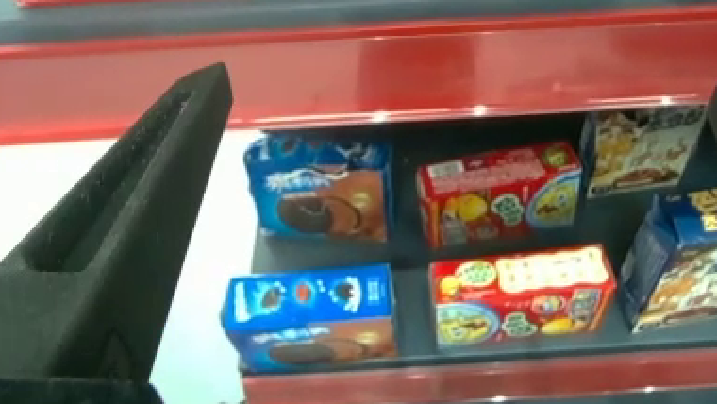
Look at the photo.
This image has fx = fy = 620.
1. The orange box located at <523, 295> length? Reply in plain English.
I'd guess 5.4 inches.
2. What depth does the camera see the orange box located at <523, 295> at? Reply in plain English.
Roughly 18.4 inches.
